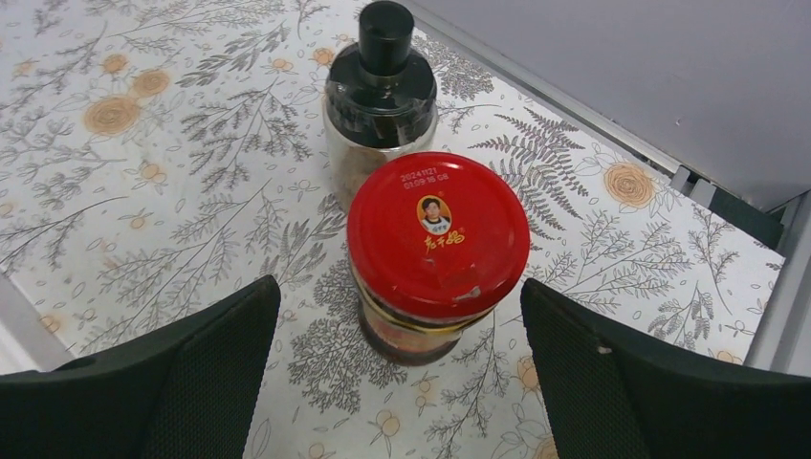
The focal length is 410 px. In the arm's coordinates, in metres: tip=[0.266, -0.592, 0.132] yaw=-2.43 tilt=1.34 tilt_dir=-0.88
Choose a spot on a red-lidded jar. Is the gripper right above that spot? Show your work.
Red-lidded jar: at (437, 229)
Spot straight below the gripper: (401, 285)
Offset right in the picture ≈ 0.010 m
Offset up in the picture ≈ 0.015 m
Picture right, in the arm's axes = (cos(yaw), sin(yaw)) = (cos(-2.43), sin(-2.43)) = (-0.757, -0.653)
Picture up, in the arm's axes = (-sin(yaw), cos(yaw)) = (0.653, -0.757)
Move = offset right × picture right + offset up × picture up = 0.010 × (-0.757, -0.653) + 0.015 × (0.653, -0.757) = (0.002, -0.018) m
New position = tip + move = (0.266, -0.592) + (0.002, -0.018) = (0.268, -0.610) m
Length of the move = √(0.002² + (-0.018)²) = 0.018 m
Lined up (within 0.02 m)? 0.018 < 0.02, so yes
